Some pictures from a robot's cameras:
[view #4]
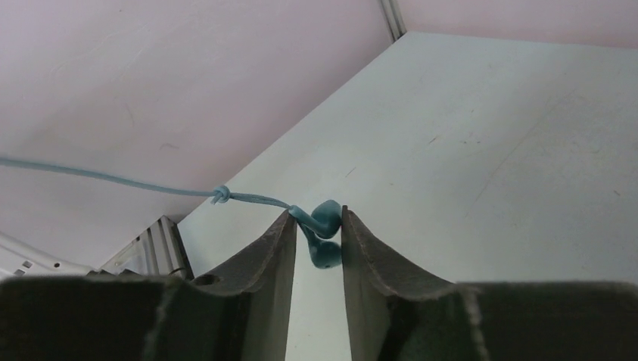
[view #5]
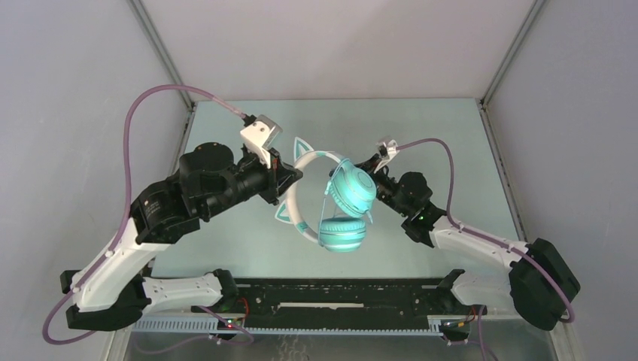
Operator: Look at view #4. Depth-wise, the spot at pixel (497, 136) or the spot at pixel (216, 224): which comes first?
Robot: spot at pixel (497, 136)
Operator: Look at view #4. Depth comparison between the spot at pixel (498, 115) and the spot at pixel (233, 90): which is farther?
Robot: spot at pixel (233, 90)
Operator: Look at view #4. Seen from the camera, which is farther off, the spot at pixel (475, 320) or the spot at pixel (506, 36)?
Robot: spot at pixel (506, 36)
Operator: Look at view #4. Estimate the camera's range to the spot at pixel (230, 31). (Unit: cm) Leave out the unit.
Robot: 64.9
